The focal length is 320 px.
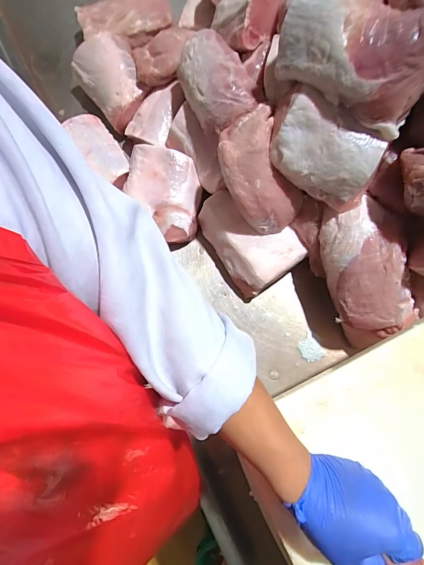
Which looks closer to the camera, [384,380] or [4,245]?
[4,245]

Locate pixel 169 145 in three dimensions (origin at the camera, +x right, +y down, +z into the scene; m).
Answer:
(-0.077, -0.248, 0.576)

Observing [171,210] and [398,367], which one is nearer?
[398,367]

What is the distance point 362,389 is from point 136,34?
0.759 m

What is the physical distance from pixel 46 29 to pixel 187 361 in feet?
3.095

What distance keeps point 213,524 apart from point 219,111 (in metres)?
0.635

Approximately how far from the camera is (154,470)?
32.1 centimetres

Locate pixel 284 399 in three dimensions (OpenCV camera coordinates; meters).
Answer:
(0.085, 0.137, 0.372)

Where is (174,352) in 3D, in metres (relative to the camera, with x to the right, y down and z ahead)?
(-0.033, 0.061, 0.279)

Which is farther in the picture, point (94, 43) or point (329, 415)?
point (94, 43)

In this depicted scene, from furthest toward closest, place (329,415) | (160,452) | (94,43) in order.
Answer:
(94,43)
(329,415)
(160,452)

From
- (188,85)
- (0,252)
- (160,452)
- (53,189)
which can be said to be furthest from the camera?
(188,85)

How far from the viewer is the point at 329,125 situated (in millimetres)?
423

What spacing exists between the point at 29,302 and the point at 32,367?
0.126ft

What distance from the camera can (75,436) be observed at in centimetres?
21.3

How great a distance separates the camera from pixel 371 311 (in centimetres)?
47.2

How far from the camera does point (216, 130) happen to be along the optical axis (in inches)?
19.92

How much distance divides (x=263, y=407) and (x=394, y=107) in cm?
39.0

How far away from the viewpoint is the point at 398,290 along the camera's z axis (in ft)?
1.511

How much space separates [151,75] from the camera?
1.894ft

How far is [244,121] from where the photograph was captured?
47.5 cm

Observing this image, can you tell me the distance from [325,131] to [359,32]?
10.7 cm

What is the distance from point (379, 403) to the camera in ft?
1.194
